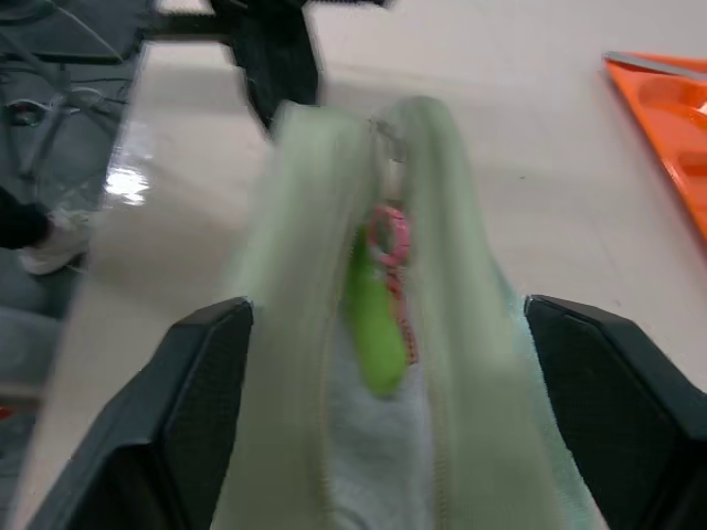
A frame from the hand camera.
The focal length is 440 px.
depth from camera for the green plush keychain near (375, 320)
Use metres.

0.154 metres

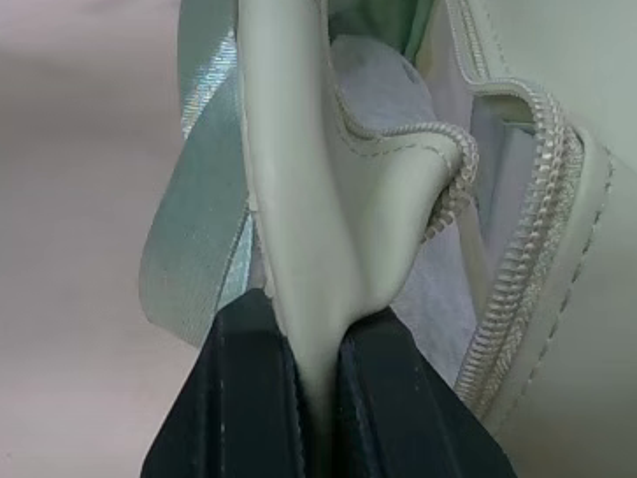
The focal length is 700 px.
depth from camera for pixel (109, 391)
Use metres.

0.224 metres

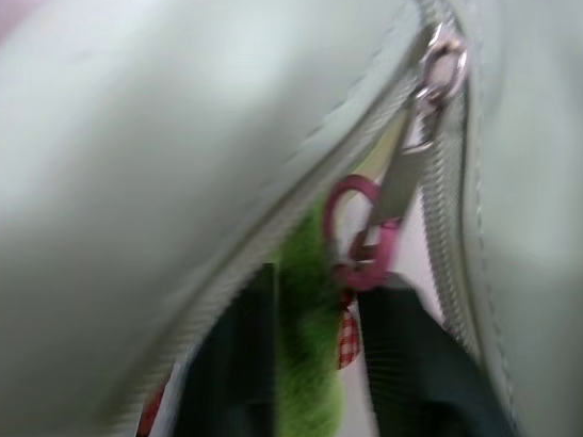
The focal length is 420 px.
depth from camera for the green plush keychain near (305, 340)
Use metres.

0.089 metres

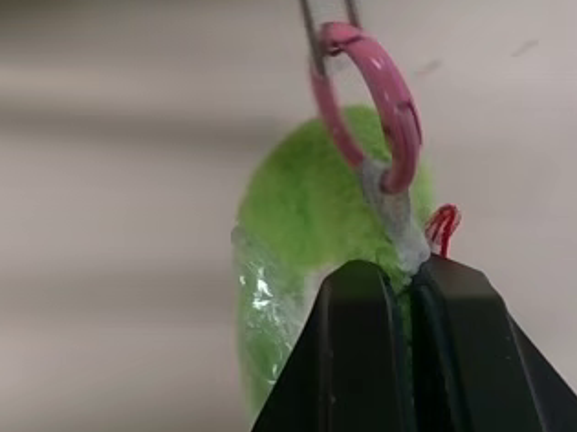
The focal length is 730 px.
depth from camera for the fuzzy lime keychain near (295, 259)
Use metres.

0.109 metres

